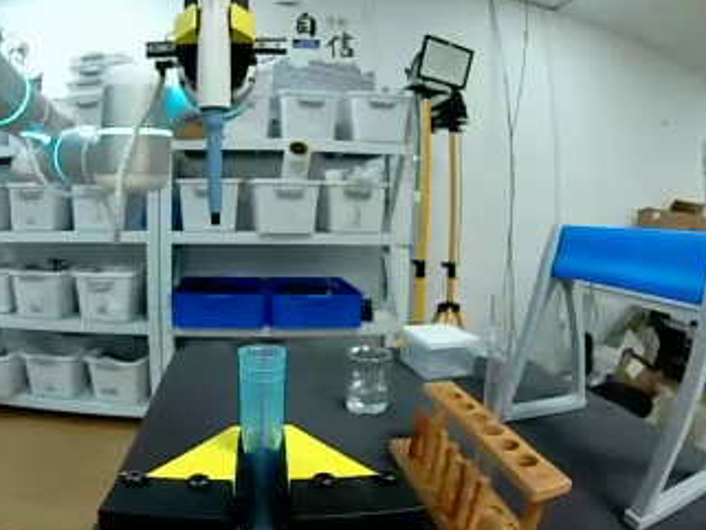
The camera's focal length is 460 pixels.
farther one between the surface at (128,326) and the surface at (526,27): The surface at (526,27)
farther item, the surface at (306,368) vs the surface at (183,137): The surface at (183,137)
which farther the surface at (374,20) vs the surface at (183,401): The surface at (374,20)
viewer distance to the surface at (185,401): 0.6 meters
